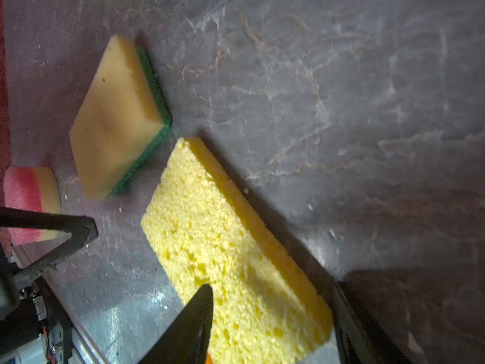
<question>Where does the sponge at [213, 243] sit, left or right, with respect to the gripper? Return JSON.</question>
<answer>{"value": "left"}</answer>
<question>Looking down the gripper's axis, how far ahead of the tips is the sponge at [213, 243], in inches? Return JSON.</question>
<answer>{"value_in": 1.0}</answer>
